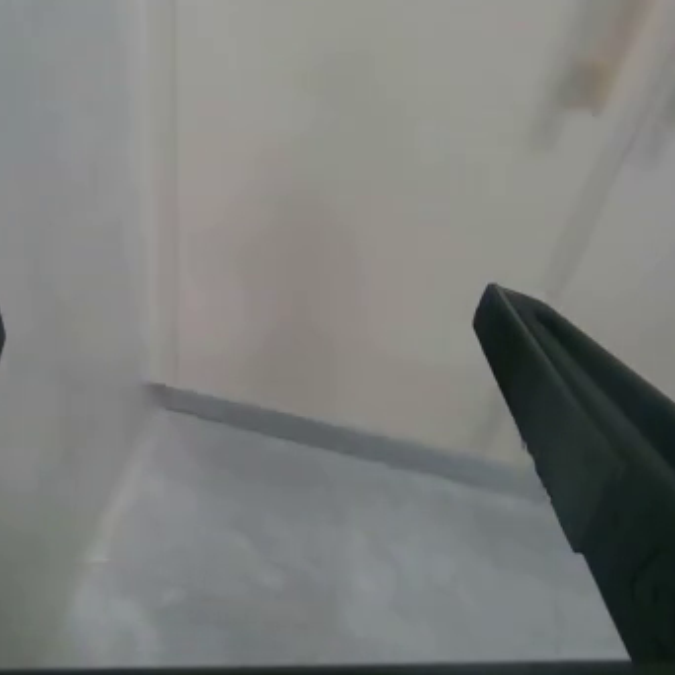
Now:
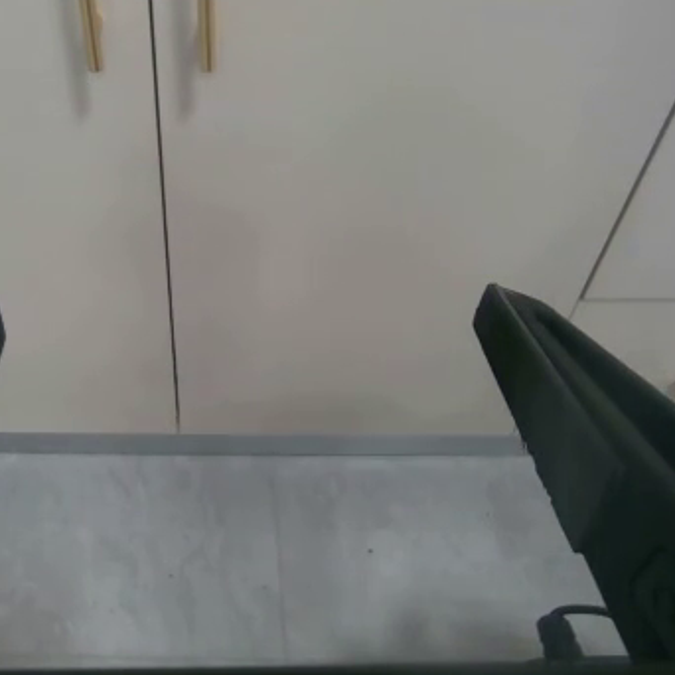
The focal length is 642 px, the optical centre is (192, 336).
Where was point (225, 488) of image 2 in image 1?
[493, 522]
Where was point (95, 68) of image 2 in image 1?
[594, 110]
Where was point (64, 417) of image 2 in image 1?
[372, 419]
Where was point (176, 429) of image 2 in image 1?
[474, 454]
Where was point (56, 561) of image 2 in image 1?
[329, 551]
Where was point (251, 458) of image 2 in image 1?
[517, 500]
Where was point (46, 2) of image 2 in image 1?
[573, 49]
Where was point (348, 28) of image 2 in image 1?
out of view
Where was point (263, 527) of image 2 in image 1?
[533, 569]
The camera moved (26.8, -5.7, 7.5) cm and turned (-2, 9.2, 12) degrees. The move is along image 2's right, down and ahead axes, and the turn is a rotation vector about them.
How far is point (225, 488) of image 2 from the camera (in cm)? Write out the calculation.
In image 1: (493, 522)
Lens distortion: small
With the camera's turn undone = (493, 522) rotated by (2, -9.2, -12) degrees = (401, 436)
Shift in x = 401 - 225 = 176 px
Pixels from centre = 401 - 192 = 209 px
Depth = (focal length · move right - pixels from centre · move ahead) / shift = (642 · 26.8 - 209 · 7.5) / 176 = (17205.6 - 1567.5) / 176 = 15638.1 / 176 = 88.9 cm
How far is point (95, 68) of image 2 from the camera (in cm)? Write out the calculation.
In image 1: (594, 110)
Lens distortion: too large to triangulate
Depth by eye ≈ 47.9 cm
